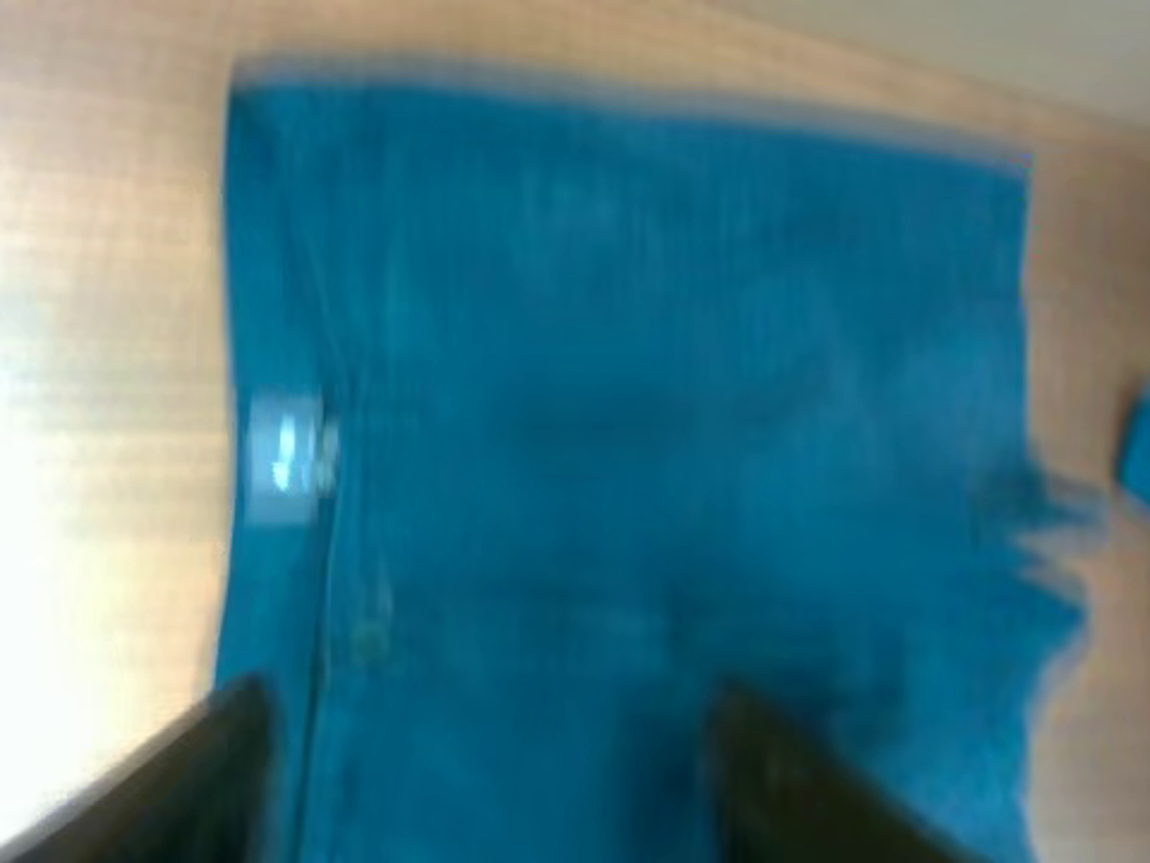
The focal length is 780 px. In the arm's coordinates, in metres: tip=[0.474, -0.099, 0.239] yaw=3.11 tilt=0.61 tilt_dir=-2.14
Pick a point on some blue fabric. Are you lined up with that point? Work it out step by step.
Blue fabric: at (643, 322)
Spot straight below the gripper: (294, 543)
Error right in the picture ≈ 0.167 m
Error up in the picture ≈ 0.108 m
Picture right, in the arm's axes = (cos(yaw), sin(yaw)) = (cos(3.11), sin(3.11)) = (-1.000, 0.032)
Picture up, in the arm's axes = (-sin(yaw), cos(yaw)) = (-0.032, -1.000)
Move = error right × picture right + error up × picture up = 0.167 × (-1.000, 0.032) + 0.108 × (-0.032, -1.000) = (-0.170, -0.103) m
Target = tip + move = (0.474, -0.099) + (-0.170, -0.103) = (0.304, -0.202) m
Distance to move = √((-0.170)² + (-0.103)²) = 0.199 m
Lined up (within 0.02 m)? 0.199 ≥ 0.02, so no
